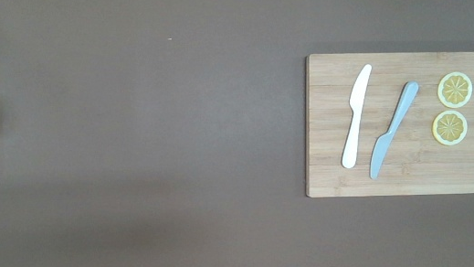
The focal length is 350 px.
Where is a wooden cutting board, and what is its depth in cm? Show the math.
Location: (419, 165)
Opposite edges: (400, 53), (400, 194)
Apparent span = 194 - 53 = 141 px
True span ≈ 23.7 cm
Distance = focal length · true span / apparent span = 350 · 23.7 / 141 = 58.8 cm
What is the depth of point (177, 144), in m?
0.60
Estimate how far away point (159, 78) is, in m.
0.59
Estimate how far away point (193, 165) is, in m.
0.60
